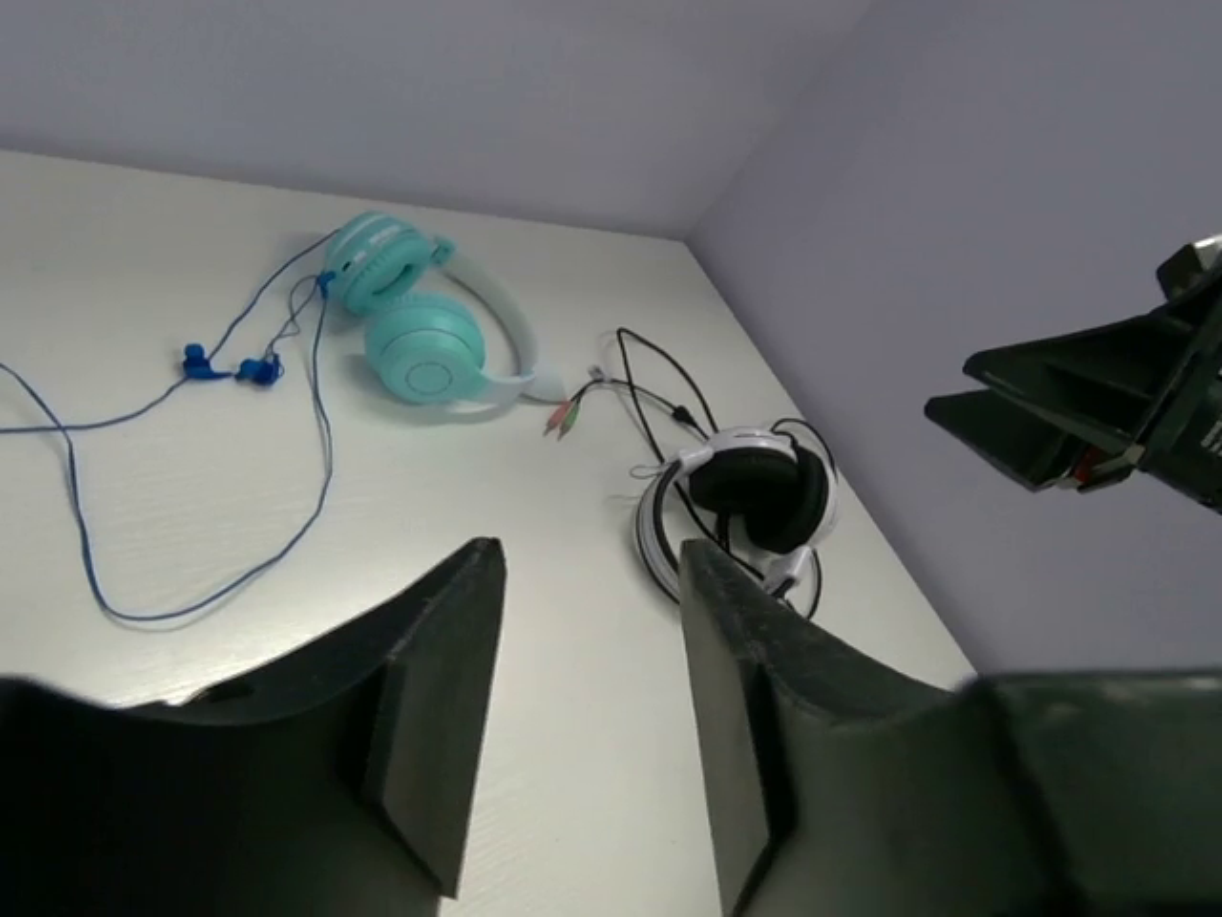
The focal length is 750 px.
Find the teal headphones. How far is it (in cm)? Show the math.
Location: (426, 354)
Edge pixels: (375, 213), (483, 402)
Size in pixels = sqrt((483 - 375)^2 + (402 - 213)^2) = 218 px
Physical size ≈ 16.3 cm
Distance = focal length * physical size / size in pixels = 750 * 16.3 / 218 = 56.1 cm
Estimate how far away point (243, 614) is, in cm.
41.8
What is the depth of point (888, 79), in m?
0.807
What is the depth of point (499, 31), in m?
0.622
